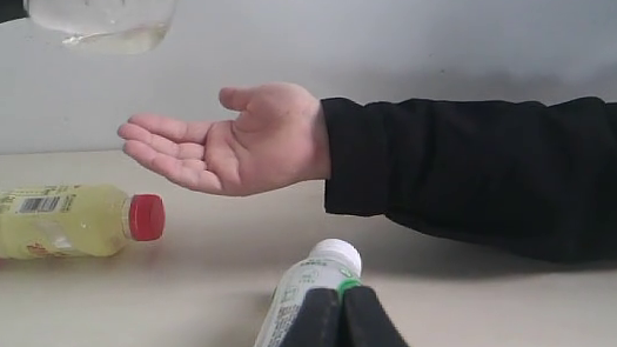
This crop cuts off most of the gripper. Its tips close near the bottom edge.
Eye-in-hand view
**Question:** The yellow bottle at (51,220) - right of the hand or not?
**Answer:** no

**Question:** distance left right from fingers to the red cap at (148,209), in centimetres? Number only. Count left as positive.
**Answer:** +15.5

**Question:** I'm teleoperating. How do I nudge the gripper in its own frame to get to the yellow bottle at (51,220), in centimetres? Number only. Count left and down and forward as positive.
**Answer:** [+22.9, +13.3, +33.4]

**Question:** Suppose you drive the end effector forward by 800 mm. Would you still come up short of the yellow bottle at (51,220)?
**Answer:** no

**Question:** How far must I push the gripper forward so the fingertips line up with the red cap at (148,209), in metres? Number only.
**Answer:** 0.353

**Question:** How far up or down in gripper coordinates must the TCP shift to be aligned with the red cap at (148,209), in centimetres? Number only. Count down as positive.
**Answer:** +13.3

